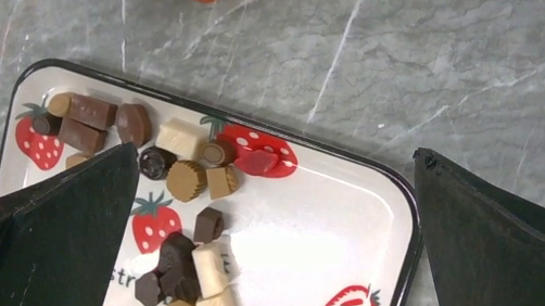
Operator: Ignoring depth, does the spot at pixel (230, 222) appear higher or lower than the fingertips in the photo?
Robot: Lower
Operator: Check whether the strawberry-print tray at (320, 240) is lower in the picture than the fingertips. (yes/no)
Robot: Yes
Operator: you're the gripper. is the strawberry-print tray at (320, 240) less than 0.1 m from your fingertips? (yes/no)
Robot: No
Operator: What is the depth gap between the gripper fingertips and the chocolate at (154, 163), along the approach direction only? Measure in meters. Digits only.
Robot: 0.116
